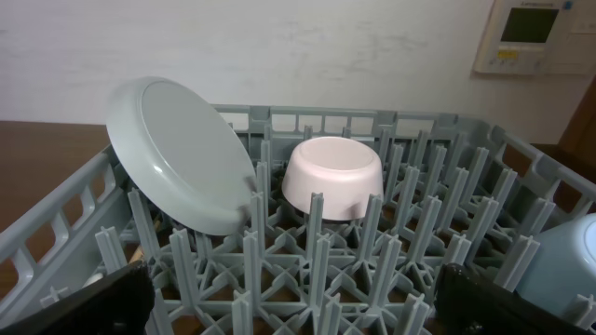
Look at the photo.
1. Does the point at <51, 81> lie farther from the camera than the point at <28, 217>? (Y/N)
Y
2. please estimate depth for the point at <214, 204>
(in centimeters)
26.0
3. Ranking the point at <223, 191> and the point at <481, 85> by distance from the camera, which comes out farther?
point at <481, 85>
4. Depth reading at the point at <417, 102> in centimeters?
59.6
